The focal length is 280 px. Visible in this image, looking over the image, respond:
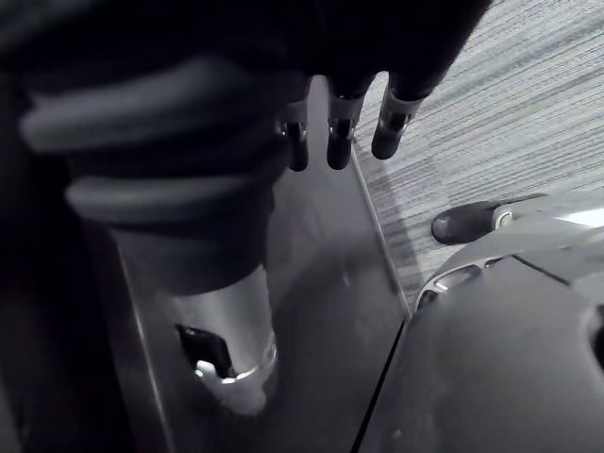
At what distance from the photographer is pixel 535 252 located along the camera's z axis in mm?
136

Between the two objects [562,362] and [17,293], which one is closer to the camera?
[17,293]

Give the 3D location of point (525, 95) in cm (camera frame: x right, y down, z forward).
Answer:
(38.9, -23.9, 47.1)

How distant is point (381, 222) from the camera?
584mm

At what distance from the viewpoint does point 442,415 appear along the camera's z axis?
0.102m

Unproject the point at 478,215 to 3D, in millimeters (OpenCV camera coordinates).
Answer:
(320, -39, 492)

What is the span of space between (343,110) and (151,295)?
0.104 metres

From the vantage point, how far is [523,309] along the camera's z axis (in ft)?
0.374

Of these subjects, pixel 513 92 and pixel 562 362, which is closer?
pixel 562 362

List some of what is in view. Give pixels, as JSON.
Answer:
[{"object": "dark cabinet", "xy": [310, 283]}]

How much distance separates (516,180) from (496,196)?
38mm

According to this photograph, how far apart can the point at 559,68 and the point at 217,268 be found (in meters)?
0.658

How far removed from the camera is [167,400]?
7.7cm

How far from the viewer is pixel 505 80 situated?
1.582ft

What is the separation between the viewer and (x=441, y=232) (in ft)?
1.725

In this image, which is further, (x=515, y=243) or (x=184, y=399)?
(x=515, y=243)

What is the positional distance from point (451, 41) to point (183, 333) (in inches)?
3.61

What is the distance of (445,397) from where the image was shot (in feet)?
0.341
